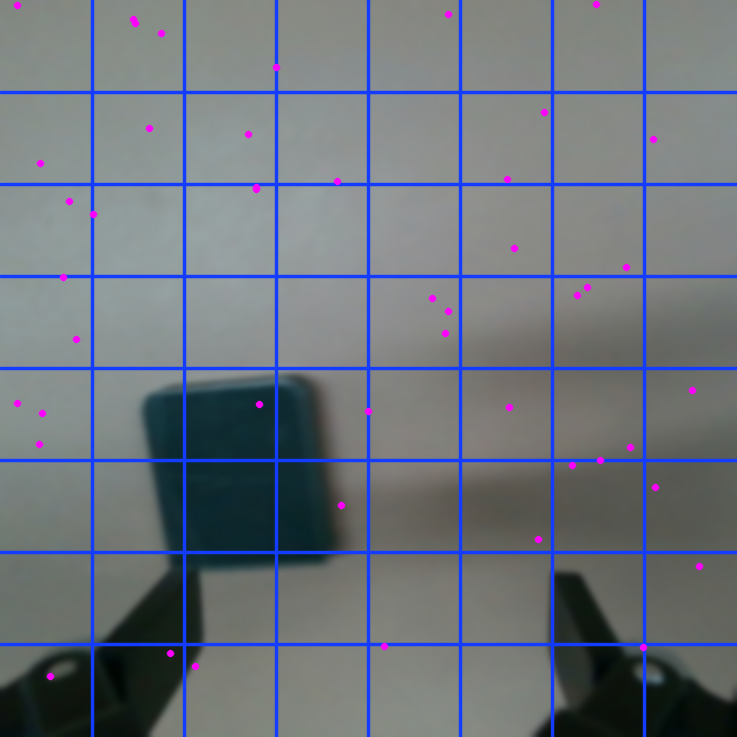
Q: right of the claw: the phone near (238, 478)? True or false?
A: false
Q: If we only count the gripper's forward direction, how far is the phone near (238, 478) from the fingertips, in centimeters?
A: 9.6cm
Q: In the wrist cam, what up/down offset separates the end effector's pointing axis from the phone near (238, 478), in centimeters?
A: 0.2cm up
